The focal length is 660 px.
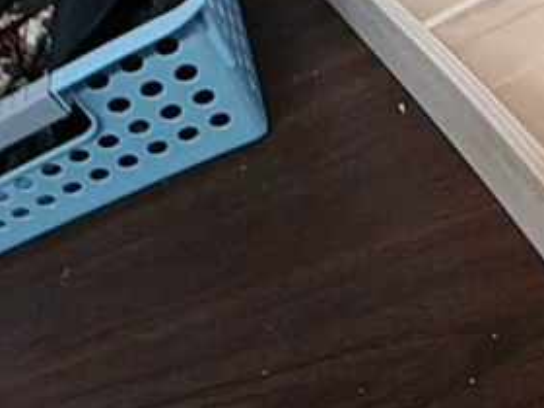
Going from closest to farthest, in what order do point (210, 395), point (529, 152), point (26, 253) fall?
point (529, 152), point (210, 395), point (26, 253)

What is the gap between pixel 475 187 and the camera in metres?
0.233

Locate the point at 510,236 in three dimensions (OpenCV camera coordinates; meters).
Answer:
(0.082, 0.010, 0.218)

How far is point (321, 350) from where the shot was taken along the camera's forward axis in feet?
0.729

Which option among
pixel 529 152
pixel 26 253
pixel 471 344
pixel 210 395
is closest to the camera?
pixel 529 152

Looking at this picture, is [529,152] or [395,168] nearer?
[529,152]

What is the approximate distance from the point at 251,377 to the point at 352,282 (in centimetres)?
4.9

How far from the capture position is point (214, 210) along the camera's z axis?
0.274 metres

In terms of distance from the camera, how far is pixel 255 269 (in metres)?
0.252

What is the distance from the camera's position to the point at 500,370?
19.5 centimetres

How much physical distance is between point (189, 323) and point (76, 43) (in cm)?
12.4

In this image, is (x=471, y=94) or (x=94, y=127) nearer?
(x=471, y=94)

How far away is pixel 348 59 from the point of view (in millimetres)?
293

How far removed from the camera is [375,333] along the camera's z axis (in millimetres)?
218

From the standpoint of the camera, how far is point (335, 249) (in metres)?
0.242

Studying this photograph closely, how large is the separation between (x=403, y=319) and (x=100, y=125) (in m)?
0.137

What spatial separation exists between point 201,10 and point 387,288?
116mm

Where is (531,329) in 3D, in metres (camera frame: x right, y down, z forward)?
(0.083, 0.039, 0.198)

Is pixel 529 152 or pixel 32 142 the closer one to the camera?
pixel 529 152

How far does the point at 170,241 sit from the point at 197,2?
0.104 meters

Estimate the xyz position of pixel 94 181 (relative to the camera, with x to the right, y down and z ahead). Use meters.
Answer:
(-0.078, -0.010, 0.283)

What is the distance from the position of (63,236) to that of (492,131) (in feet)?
0.670

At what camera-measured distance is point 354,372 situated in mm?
213
